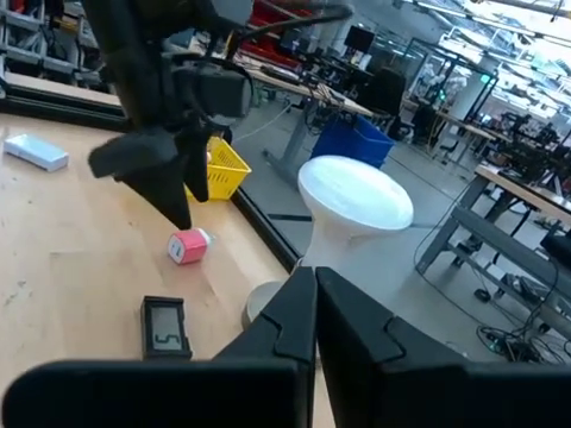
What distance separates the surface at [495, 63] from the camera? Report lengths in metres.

roughly 4.735 metres

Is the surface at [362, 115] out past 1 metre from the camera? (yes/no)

yes

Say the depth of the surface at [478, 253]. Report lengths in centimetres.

roughly 281.0 centimetres

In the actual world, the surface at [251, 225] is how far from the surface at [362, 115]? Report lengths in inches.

roughly 115.5 inches

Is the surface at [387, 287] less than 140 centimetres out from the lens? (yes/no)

no

